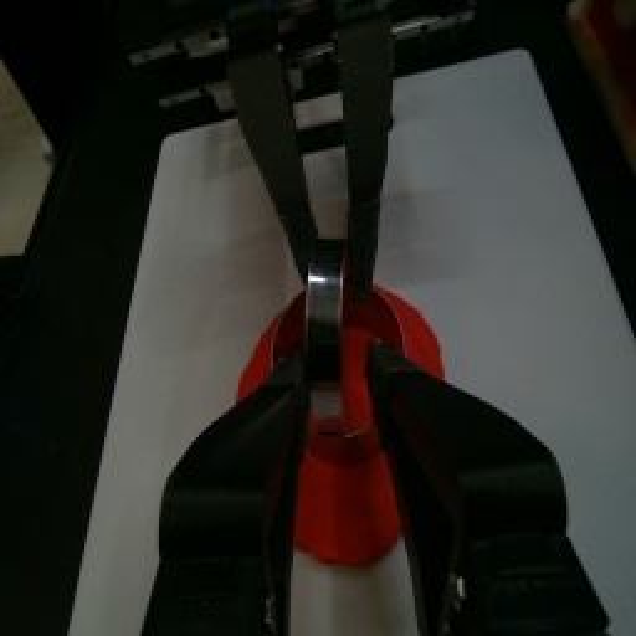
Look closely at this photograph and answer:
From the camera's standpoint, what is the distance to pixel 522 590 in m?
0.07

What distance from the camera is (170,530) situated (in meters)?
0.07

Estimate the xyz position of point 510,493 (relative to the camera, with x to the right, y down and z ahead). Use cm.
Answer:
(3.5, 2.4, 7.1)

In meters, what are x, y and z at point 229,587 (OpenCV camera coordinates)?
(-0.016, 0.035, 0.067)

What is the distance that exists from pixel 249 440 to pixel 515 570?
0.05 metres

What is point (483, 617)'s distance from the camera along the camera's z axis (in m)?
0.06

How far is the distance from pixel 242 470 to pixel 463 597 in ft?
0.15

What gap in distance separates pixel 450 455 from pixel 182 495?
5.1 cm

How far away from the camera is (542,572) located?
0.220 ft

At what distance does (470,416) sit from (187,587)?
0.06 m

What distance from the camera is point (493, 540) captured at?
2.79 inches

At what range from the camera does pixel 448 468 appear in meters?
0.08

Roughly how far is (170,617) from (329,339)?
2.98 inches

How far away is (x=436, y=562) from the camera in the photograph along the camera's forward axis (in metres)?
0.10

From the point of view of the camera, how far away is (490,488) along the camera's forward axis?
71 millimetres

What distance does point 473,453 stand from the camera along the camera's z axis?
0.251 feet

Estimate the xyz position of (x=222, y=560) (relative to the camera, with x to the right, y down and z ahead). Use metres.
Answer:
(-0.018, 0.033, 0.070)
